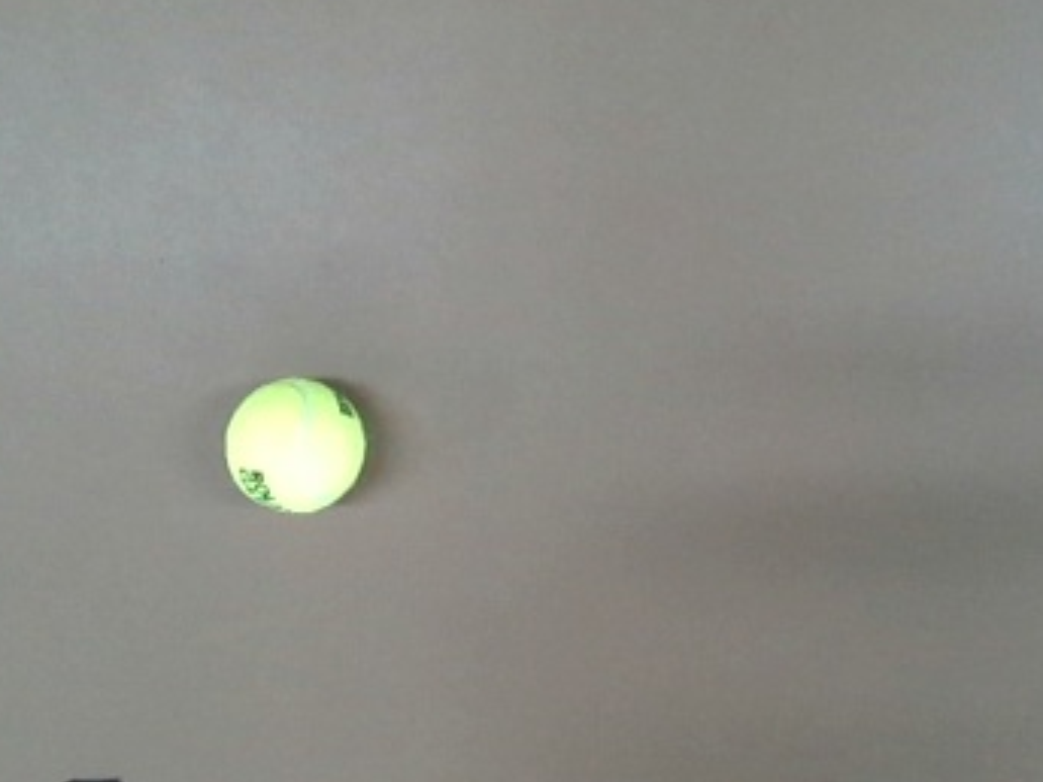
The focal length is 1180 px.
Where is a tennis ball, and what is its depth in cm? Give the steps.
Position in the image: (298, 444)
Endpoints: (228, 445), (365, 445)
Size in pixels = 365 - 228 = 137 px
Real size ~ 6.7 cm
Depth = focal length * real size / size in pixels = 1180 * 6.7 / 137 = 57.7 cm
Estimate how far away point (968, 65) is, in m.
0.598
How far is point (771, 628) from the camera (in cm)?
64.1
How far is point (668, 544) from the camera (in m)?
0.634
